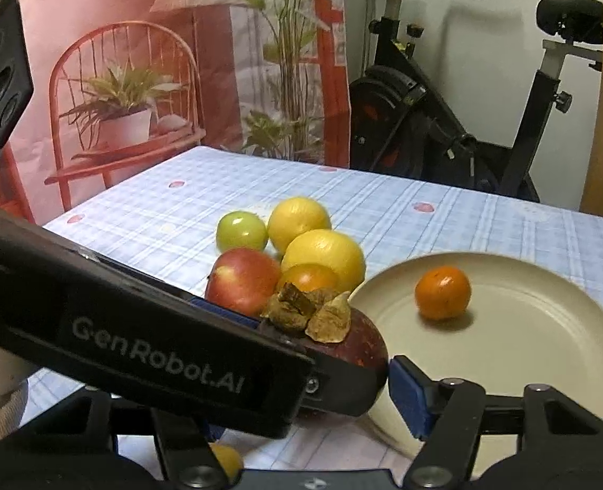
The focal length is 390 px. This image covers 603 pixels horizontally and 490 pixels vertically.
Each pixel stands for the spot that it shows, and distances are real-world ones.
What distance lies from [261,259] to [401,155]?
3.771ft

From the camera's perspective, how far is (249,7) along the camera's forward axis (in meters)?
0.976

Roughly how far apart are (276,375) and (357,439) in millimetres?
140

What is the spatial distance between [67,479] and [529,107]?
1.083m

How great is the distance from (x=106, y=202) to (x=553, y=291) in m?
0.571

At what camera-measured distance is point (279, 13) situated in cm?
102.7

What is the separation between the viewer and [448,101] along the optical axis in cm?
138.6

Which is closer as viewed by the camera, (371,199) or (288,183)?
(371,199)

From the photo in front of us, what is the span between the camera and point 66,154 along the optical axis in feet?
2.878

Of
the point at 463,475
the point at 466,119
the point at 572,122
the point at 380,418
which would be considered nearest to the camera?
the point at 463,475

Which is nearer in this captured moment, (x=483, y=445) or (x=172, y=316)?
(x=172, y=316)

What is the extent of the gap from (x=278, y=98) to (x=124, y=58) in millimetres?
485

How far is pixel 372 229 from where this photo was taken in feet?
1.316

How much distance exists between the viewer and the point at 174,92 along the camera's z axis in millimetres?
975

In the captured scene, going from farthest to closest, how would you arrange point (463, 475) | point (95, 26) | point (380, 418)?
point (95, 26) > point (380, 418) > point (463, 475)

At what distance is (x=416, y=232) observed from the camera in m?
0.388

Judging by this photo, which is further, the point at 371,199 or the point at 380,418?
the point at 371,199

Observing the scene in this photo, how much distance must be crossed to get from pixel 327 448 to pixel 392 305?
0.413ft

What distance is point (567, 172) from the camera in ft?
3.463

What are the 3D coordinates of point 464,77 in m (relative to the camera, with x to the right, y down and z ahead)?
(0.599, -0.633, 1.284)

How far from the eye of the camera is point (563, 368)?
20.5 centimetres

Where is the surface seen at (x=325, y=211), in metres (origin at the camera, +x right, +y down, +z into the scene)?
(0.021, -0.029, 0.338)

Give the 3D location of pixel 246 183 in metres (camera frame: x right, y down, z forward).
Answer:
(-0.077, -0.086, 0.542)
